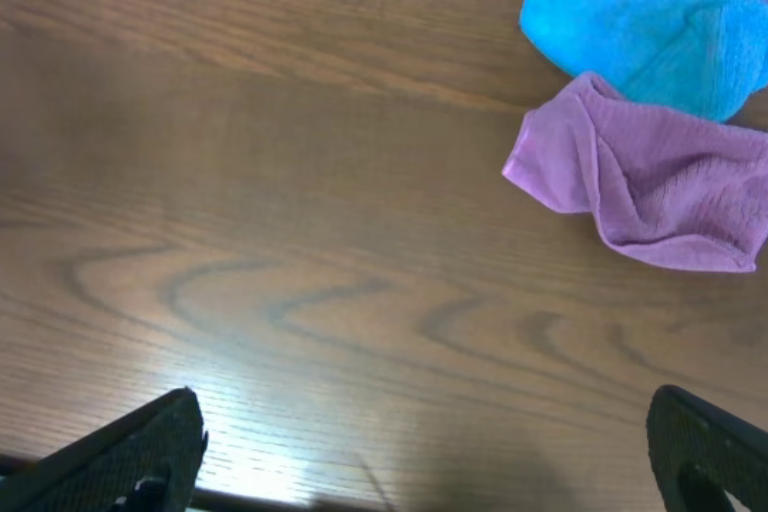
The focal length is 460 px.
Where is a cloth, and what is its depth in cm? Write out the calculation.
Location: (676, 177)
Edges: (621, 254), (671, 110)
Size in pixels = √((671 − 621)² + (254 − 110)²) = 152 px
Real size ≈ 12.8 cm
Depth = focal length × real size / size in pixels = 460 × 12.8 / 152 = 38.7 cm
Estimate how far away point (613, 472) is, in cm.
39.8
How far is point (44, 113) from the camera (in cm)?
43.2
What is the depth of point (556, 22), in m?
0.435
